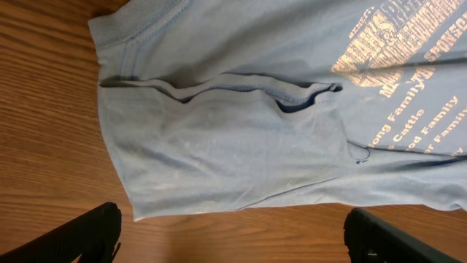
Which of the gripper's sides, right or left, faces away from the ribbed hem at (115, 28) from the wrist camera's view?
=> right
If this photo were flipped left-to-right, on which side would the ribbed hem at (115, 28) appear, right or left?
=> right
